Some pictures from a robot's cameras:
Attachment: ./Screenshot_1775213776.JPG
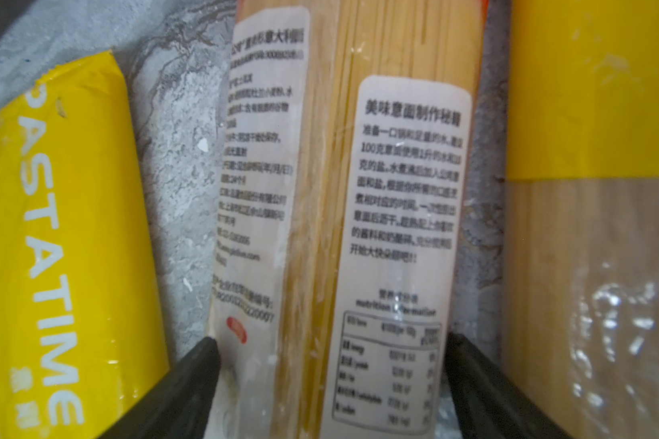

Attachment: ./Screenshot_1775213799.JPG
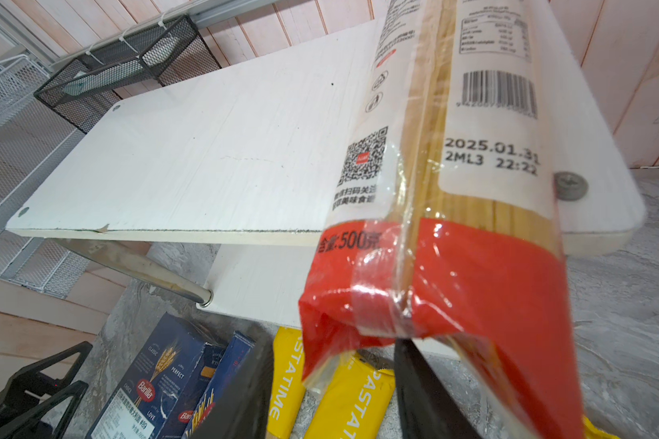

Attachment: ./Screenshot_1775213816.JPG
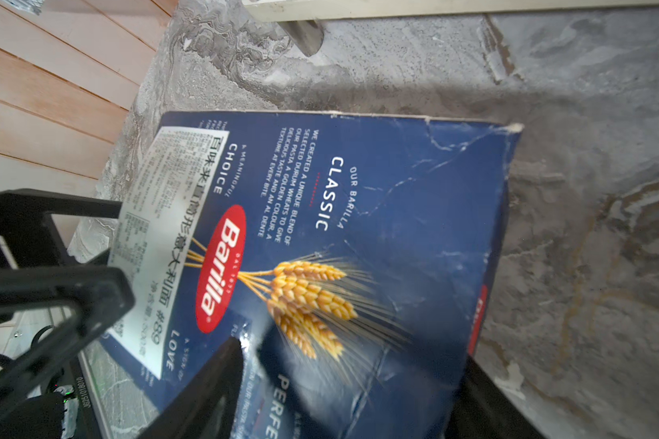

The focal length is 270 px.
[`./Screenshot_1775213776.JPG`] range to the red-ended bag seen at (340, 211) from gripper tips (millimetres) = 50
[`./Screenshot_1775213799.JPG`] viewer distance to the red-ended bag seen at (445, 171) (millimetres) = 85
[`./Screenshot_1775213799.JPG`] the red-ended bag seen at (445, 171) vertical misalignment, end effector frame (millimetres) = 57 up
